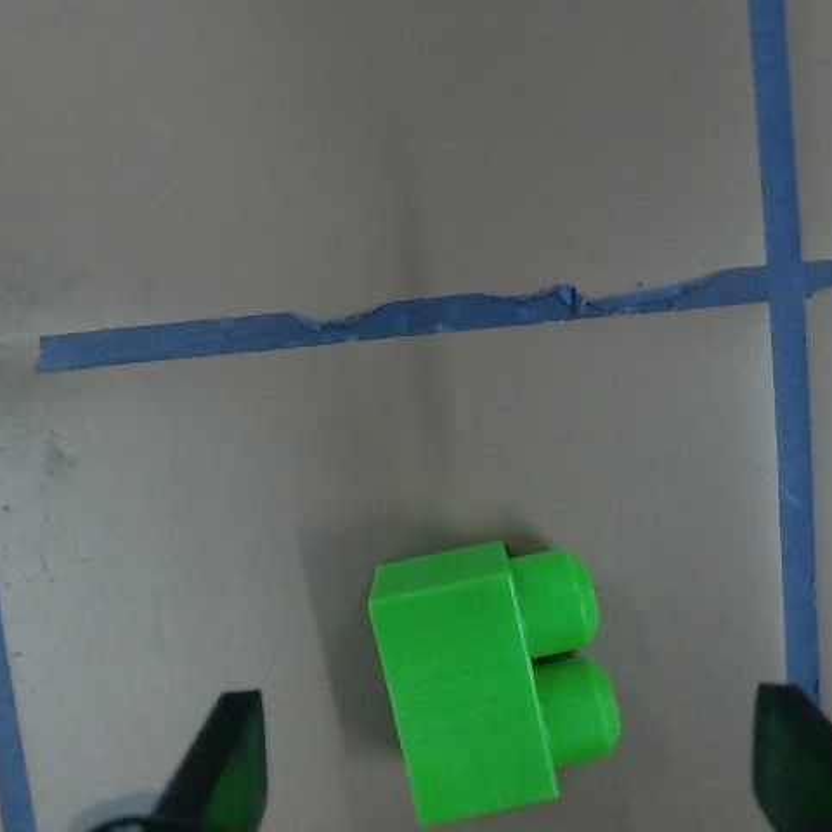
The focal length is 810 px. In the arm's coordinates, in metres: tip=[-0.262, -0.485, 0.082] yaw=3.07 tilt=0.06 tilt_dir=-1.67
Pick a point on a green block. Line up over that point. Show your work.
Green block: at (489, 720)
Where the gripper would land: (492, 632)
Offset right in the image ≈ -0.001 m
Offset up in the image ≈ -0.023 m
Image right, in the arm's axes = (cos(yaw), sin(yaw)) = (cos(3.07), sin(3.07)) = (-0.997, 0.072)
Image up, in the arm's axes = (-sin(yaw), cos(yaw)) = (-0.072, -0.997)
Move = offset right × image right + offset up × image up = -0.001 × (-0.997, 0.072) + (-0.023) × (-0.072, -0.997) = (0.003, 0.023) m
Target = tip + move = (-0.262, -0.485) + (0.003, 0.023) = (-0.259, -0.462) m
Distance to move = √(0.003² + 0.023²) = 0.023 m
Lined up to begin with (within 0.02 m)? 0.023 ≥ 0.02, so no
